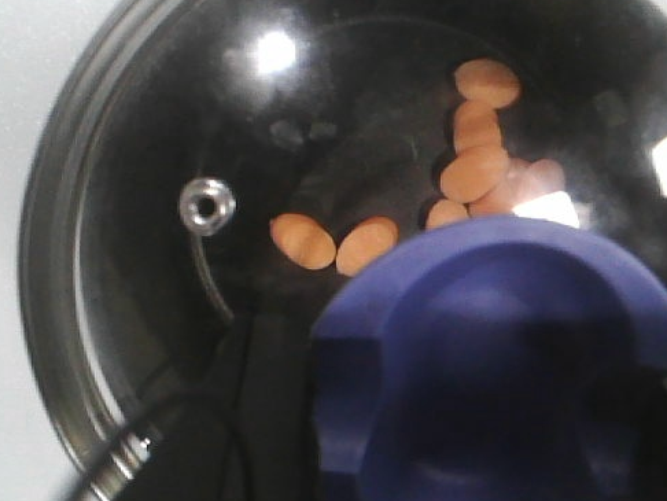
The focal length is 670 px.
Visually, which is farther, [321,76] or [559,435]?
[321,76]

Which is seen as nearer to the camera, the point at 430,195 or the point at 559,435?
the point at 559,435

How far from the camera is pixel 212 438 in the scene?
0.079 m

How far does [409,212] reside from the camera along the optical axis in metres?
0.252

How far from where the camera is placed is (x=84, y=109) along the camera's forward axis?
14.4 cm

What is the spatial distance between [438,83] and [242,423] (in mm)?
186

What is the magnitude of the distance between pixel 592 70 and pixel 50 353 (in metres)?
0.192

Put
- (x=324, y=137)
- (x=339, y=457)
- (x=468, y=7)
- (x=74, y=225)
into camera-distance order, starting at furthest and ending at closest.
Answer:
(x=324, y=137) > (x=468, y=7) > (x=74, y=225) > (x=339, y=457)

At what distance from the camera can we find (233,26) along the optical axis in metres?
0.221

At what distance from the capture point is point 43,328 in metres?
0.147

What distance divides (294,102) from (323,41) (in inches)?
0.92

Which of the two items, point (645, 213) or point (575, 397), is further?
point (645, 213)

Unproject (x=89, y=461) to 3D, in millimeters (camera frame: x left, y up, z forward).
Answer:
(53, -46, 154)

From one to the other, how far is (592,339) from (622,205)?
0.159 meters

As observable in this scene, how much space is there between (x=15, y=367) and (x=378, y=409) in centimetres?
21.6

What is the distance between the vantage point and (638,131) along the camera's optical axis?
231 mm

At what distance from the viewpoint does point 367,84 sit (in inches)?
9.34

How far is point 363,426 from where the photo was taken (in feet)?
0.308

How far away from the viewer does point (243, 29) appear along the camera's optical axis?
22.2 centimetres

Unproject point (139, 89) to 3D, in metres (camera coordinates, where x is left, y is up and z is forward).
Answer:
(0.043, 0.035, 0.149)

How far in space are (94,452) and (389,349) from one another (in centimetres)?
8.7

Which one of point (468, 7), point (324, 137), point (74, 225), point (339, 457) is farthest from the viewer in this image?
point (324, 137)

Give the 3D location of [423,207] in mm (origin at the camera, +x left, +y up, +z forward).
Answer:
(-34, 16, 252)
